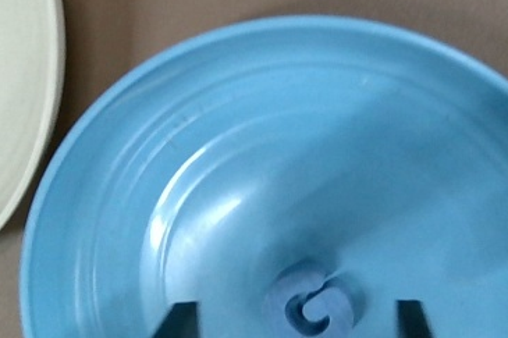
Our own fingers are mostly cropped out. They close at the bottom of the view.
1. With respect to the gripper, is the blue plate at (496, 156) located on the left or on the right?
right
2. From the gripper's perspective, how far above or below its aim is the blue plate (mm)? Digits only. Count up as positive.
50
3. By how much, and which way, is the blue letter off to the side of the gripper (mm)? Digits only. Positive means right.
5
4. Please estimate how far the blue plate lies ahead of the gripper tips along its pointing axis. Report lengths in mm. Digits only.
13
